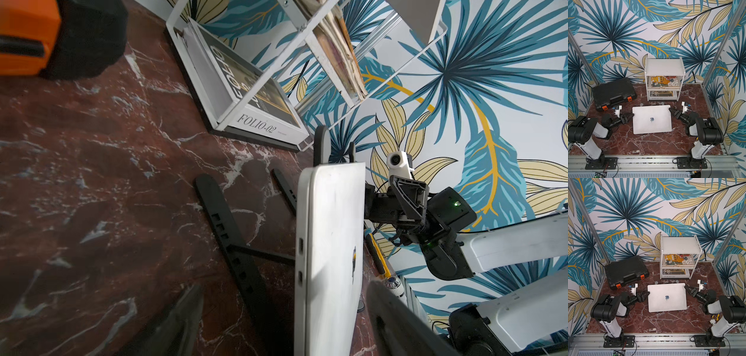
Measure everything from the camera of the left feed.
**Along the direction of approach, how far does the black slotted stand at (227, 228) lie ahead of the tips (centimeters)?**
10.1 cm.

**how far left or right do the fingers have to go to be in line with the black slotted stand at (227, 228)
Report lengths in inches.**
2.3 in left.

